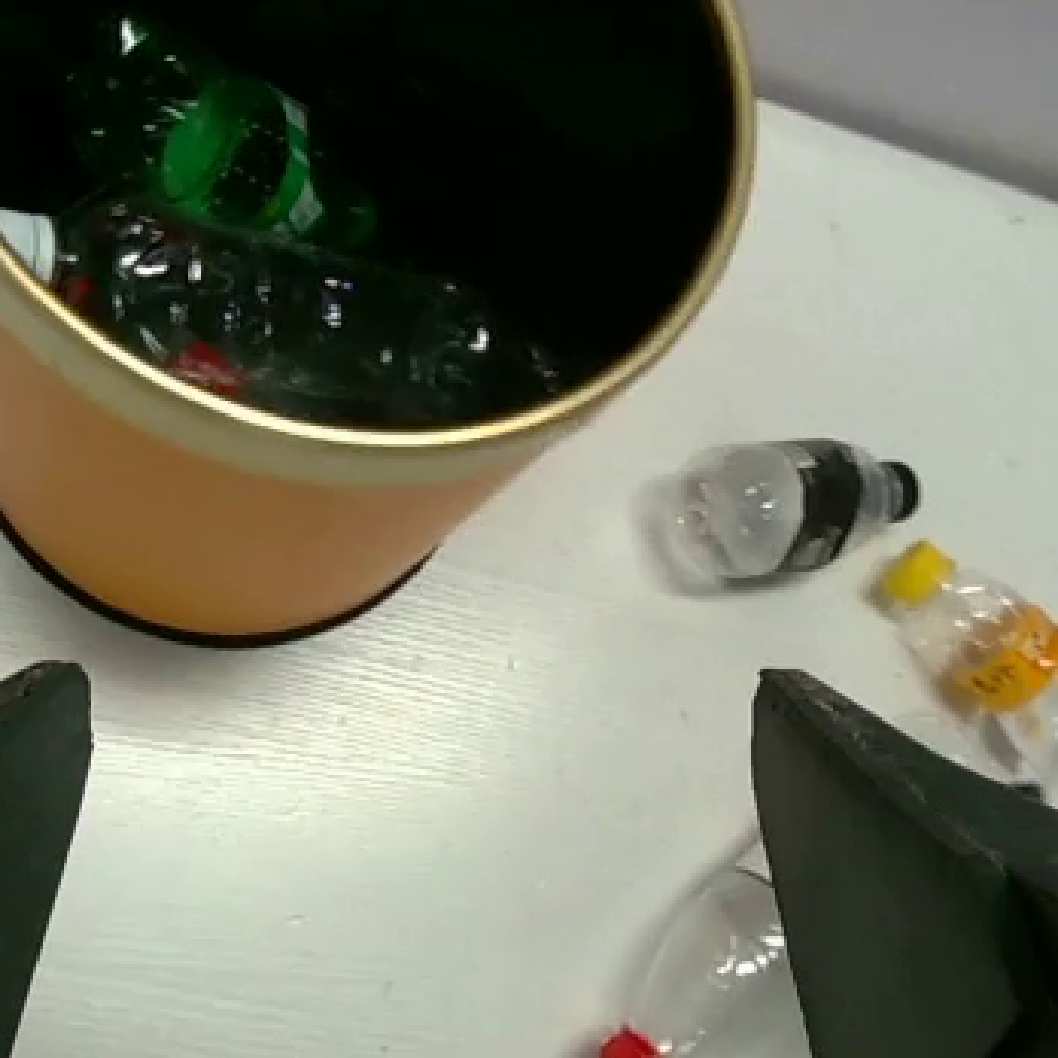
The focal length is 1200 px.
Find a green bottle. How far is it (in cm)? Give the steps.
Position in the image: (208, 138)
Edge pixels: (191, 215), (259, 79)
Size in pixels = √((259 − 191)² + (215 − 79)²) = 152 px
Actual size ≈ 5.6 cm
Distance = focal length × actual size / size in pixels = 1200 × 5.6 / 152 = 44.2 cm
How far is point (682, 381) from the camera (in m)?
0.615
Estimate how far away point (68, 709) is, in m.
0.145
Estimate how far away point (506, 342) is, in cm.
50.0
